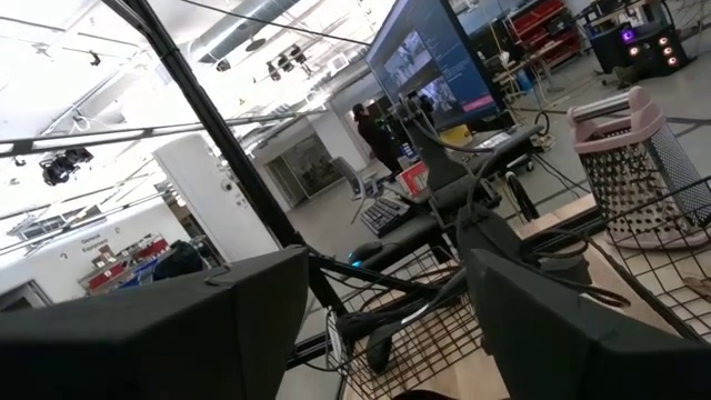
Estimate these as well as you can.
Calculate the distance from the spot at pixel column 318, row 32 to the spot at pixel column 342, row 146. Measure in m. Return JSON.
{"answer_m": 1.52}
What is the distance between the spot at pixel column 127, row 232 and the spot at pixel column 19, row 59, measured point to point in m? Return JSON.
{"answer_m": 2.41}
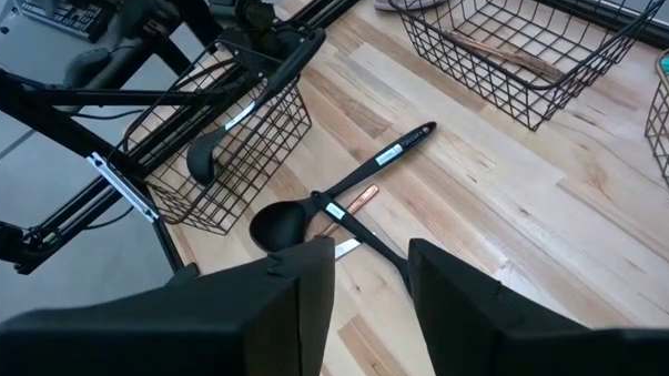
Calculate the distance from the spot at pixel column 226, row 65 to the spot at pixel column 614, row 132. Measure in m. Return JSON.
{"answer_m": 0.69}
What is the distance between the spot at pixel column 450, row 247 and the spot at pixel column 243, row 185, measured point to point in m? Return JSON.
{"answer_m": 0.35}
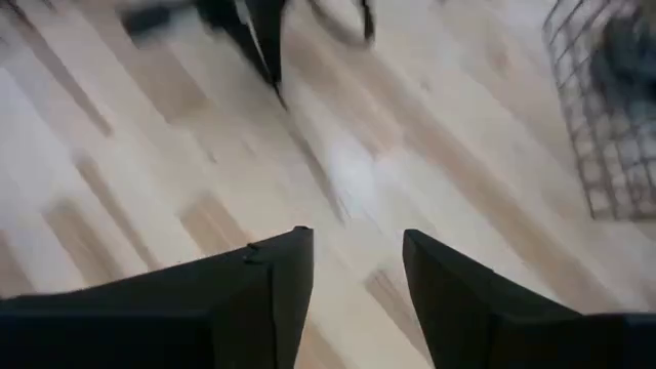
Calculate the distance from the spot at pixel column 30, row 16 to the spot at pixel column 614, row 32. Measure in m. Return JSON.
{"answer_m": 0.65}
What is the distance between the spot at pixel column 18, row 270 and the spot at pixel column 339, row 63, measured point to point in m? Return JSON.
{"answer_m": 0.35}
